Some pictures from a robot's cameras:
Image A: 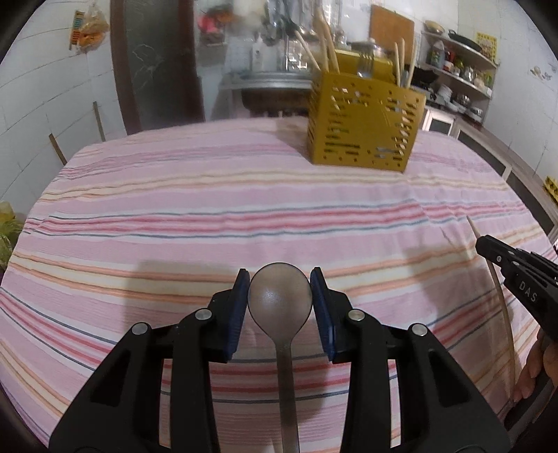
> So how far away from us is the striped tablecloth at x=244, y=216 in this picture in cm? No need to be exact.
20
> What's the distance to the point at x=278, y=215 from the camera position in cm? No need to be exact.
21
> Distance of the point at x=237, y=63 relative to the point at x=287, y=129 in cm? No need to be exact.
119
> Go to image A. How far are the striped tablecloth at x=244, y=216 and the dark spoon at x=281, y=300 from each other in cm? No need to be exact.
12
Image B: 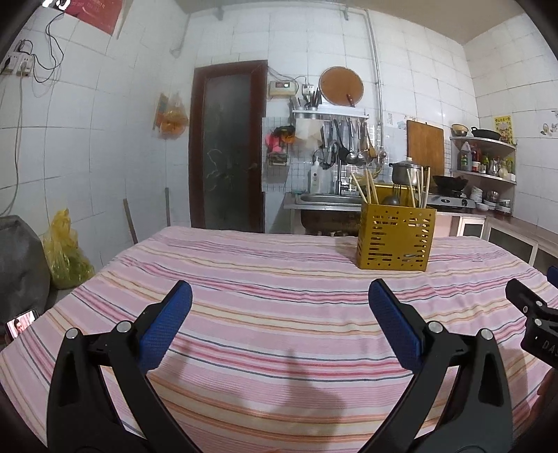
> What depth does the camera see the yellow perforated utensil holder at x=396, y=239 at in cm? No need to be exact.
37
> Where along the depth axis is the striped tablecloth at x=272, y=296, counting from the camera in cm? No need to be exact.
30
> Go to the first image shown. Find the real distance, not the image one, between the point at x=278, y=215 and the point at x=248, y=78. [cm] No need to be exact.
100
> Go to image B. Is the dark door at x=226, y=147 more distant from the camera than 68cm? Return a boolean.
true
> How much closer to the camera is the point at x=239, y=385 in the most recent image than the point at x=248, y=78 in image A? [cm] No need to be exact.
75
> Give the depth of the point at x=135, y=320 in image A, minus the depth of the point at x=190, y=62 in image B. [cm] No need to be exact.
-130
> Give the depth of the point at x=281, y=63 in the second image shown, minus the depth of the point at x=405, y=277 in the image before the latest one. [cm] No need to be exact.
125
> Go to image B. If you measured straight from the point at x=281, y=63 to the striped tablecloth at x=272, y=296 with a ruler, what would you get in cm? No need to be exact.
180
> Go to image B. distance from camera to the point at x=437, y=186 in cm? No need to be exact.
133
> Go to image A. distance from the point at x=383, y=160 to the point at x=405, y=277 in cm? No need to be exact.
19
